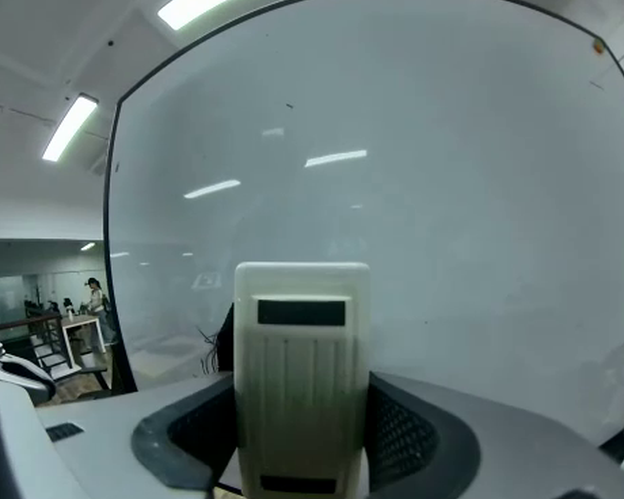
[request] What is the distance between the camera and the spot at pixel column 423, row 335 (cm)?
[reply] ~19.7 centimeters
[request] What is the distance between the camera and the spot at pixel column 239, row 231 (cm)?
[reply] ~24.7 centimeters
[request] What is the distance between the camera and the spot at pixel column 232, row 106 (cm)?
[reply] ~25.9 centimeters
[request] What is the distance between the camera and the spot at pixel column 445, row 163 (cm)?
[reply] ~20.1 centimeters
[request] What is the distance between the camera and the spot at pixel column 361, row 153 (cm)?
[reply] ~22.0 centimeters
